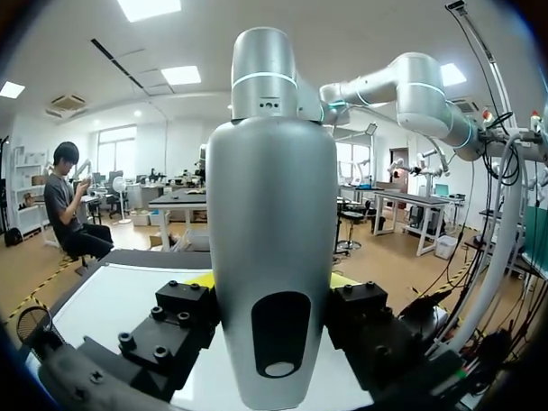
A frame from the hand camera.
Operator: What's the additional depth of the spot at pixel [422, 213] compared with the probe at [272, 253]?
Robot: 8.8 feet
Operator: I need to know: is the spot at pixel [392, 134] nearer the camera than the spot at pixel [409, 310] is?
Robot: no
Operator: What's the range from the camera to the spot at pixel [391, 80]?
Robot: 1.0 feet
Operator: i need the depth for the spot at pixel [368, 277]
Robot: 5.7 feet
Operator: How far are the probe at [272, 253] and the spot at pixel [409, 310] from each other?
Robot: 3.4 feet
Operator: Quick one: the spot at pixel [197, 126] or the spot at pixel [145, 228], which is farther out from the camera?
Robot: the spot at pixel [197, 126]
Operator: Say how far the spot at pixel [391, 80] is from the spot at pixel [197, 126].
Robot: 16.6 feet
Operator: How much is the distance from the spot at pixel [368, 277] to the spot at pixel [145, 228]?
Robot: 11.7 feet
